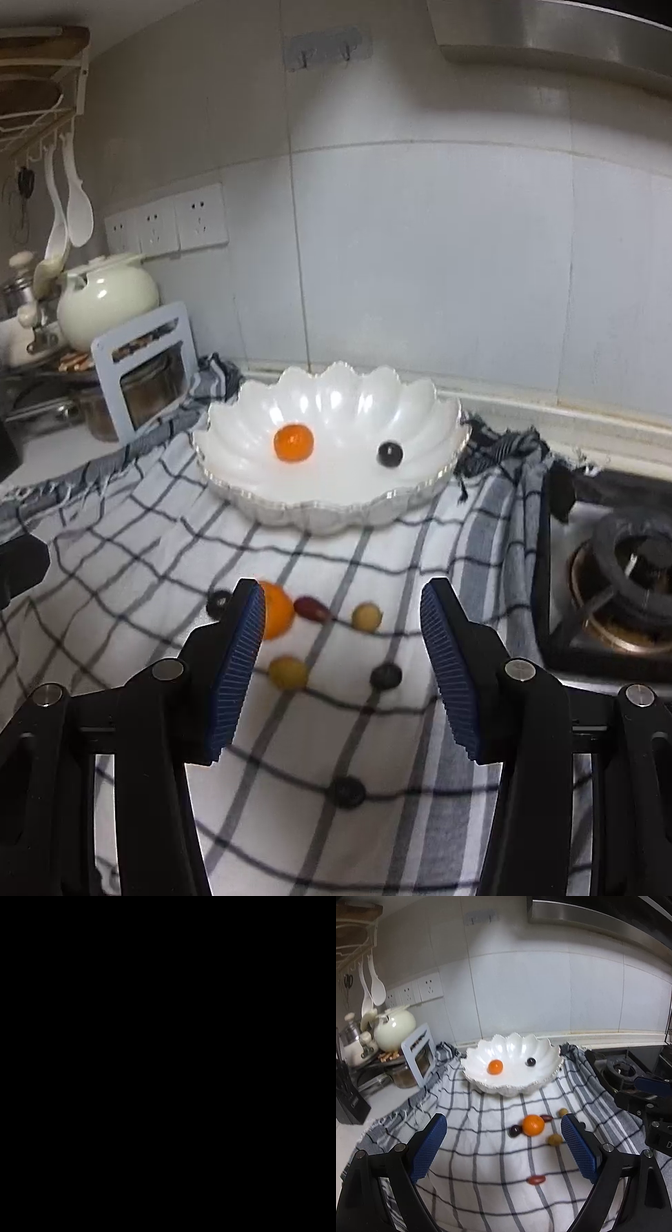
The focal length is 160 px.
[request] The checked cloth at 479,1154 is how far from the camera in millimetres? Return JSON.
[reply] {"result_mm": 268}
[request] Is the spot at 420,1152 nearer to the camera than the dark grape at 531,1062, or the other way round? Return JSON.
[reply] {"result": "spot at 420,1152"}
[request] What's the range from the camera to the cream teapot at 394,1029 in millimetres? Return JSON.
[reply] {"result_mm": 383}
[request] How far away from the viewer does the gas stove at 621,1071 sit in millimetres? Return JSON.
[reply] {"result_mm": 356}
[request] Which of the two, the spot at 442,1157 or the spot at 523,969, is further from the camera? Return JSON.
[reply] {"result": "spot at 523,969"}
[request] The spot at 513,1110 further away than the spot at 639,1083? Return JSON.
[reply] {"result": true}
